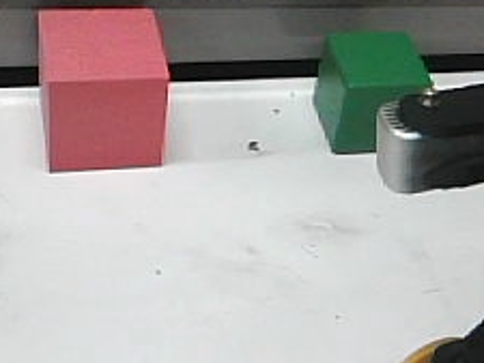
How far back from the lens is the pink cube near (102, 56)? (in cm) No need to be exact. Roughly 52 cm from the viewpoint.
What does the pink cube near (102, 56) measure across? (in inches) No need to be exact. roughly 2 in
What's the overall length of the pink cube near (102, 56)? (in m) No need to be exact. My estimate is 0.08 m.
